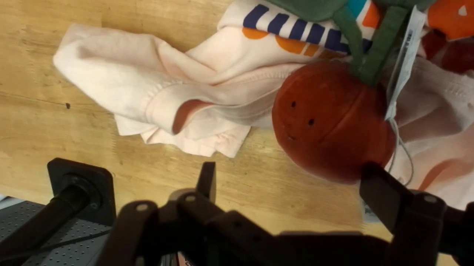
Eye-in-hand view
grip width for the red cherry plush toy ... 7.5 centimeters
